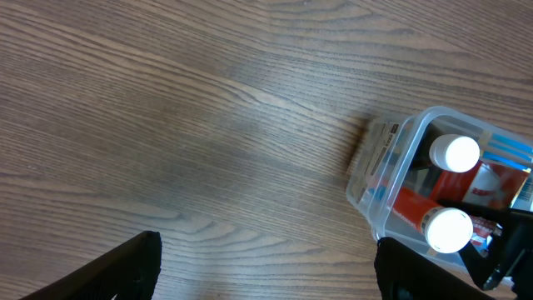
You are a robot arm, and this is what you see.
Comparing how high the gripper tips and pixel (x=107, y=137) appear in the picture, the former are lower.
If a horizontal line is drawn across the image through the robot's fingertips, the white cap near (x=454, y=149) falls above it.
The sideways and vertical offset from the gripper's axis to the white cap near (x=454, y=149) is 15 cm to the right and 2 cm down.
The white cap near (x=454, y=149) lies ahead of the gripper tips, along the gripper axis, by 12 cm.
